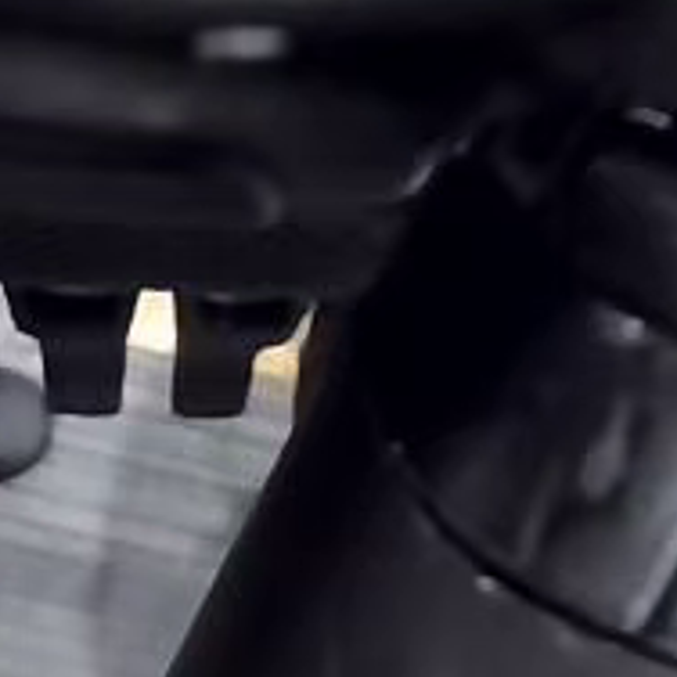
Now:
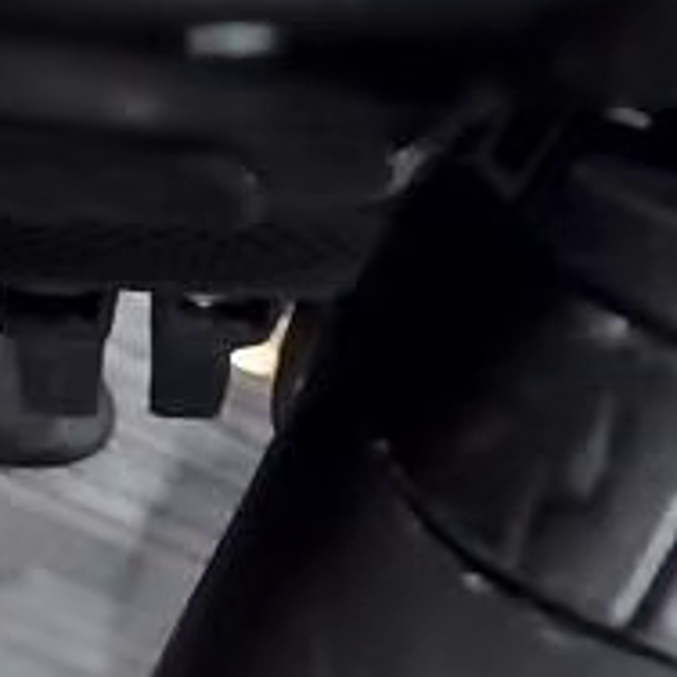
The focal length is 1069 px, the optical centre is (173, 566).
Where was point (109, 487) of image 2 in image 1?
[70, 499]
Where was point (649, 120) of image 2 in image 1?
on the gripper
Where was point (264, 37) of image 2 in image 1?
on the gripper
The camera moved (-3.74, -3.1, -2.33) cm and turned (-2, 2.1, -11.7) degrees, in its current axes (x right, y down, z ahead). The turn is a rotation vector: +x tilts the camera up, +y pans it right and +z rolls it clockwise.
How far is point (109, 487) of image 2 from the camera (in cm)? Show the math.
Same point in image 1: (70, 499)
Lens distortion: small
Corrected for the turn = (70, 499) rotated by (2, -2.1, 11.7) degrees = (50, 438)
Disparity in x = 50 − 109 = -59 px
Pixels from centre = 50 − 173 = -123 px
Depth = (focal length × move right − pixels from centre × move ahead) / disparity = (1069 × (-3.74) − (-123) × (-2.33)) / (-59) = (-3998.06 − 286.59) / (-59) = -4284.65 / (-59) = 72.6 cm
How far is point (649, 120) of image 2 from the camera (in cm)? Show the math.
Same point in image 1: it moves with the camera, so can't triangulate
Estimated depth ≈ 5.4 cm
